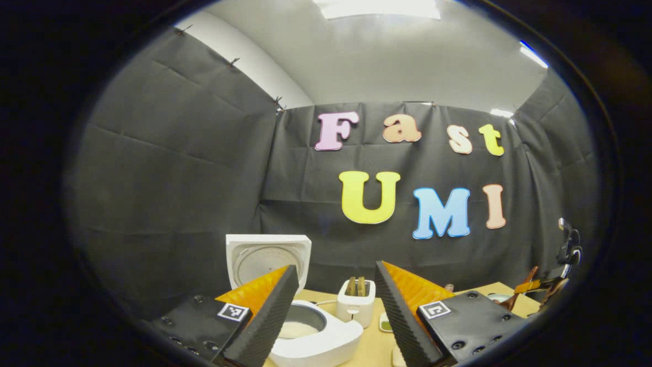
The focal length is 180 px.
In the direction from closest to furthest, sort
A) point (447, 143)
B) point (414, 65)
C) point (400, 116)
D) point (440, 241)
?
1. point (440, 241)
2. point (447, 143)
3. point (400, 116)
4. point (414, 65)

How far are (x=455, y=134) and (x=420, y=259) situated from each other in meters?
0.938

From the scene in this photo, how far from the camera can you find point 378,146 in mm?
1038

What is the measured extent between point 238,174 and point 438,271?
1316mm

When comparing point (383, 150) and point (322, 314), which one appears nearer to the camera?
point (322, 314)

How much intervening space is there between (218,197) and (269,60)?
2.209m

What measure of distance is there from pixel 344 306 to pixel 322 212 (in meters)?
0.623

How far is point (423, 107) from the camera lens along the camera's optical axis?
3.400 ft

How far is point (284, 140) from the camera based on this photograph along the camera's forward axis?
125.3cm

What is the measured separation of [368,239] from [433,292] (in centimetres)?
87.0

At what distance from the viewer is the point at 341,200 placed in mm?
988

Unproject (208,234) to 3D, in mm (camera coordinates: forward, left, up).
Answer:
(733, 613, -293)

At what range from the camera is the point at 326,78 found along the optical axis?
2.327 m

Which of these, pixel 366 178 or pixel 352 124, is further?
pixel 352 124

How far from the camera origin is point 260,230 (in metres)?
1.064

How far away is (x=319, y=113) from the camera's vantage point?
125.4cm

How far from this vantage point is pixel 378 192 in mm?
951

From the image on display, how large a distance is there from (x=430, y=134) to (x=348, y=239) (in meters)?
0.916

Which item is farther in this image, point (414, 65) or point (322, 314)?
point (414, 65)

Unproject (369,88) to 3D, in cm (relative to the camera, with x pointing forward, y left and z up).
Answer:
(239.4, -67.1, 174.7)

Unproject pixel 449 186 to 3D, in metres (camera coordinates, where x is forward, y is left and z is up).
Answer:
(0.839, -0.710, -0.016)

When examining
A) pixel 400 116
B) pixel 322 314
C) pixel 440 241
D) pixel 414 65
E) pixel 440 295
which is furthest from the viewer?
pixel 414 65

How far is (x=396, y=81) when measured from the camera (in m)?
2.068
